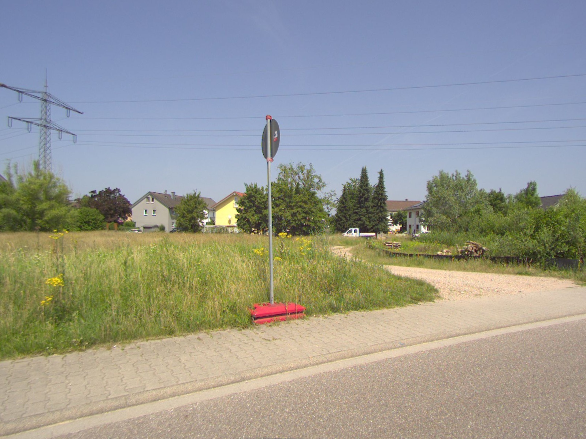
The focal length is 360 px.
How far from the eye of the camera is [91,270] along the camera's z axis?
5.77 metres

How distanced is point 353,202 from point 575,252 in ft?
209

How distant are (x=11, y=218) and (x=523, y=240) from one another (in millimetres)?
59606

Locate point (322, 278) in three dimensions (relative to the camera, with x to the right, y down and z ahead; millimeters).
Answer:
(564, 1096, 6948)

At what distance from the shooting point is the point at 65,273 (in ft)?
17.1

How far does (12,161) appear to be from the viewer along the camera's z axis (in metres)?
48.7

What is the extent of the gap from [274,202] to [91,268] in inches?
2204

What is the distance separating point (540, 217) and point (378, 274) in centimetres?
818

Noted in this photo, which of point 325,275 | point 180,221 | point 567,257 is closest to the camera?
point 325,275

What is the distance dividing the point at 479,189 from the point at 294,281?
4302 centimetres

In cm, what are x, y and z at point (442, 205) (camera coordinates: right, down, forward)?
(1779, -166, 4358)

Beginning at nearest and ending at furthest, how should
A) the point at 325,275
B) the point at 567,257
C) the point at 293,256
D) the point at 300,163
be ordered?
the point at 325,275, the point at 293,256, the point at 567,257, the point at 300,163

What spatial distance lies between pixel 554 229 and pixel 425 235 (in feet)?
72.8

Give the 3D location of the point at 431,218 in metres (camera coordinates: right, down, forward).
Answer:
(16.88, -0.10, 44.63)

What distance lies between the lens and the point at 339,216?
7000 centimetres

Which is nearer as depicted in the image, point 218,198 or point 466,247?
point 466,247

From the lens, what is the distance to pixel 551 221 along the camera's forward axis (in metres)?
12.3

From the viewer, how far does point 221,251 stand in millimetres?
8343

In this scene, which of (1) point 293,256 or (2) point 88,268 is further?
(1) point 293,256

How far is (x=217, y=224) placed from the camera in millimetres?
73914

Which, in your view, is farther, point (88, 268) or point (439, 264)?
point (439, 264)

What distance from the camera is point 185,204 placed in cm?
6269

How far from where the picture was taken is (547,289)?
8166 millimetres
